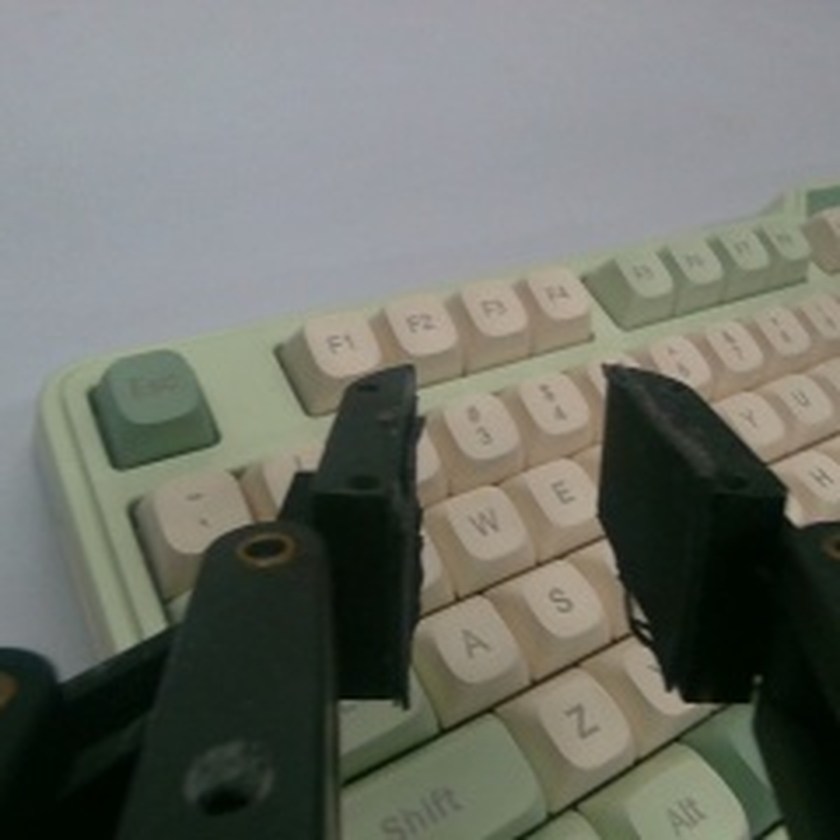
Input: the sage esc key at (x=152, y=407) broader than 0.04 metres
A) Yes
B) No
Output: B
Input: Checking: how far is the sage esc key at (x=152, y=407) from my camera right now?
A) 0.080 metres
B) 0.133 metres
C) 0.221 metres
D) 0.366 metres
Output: B
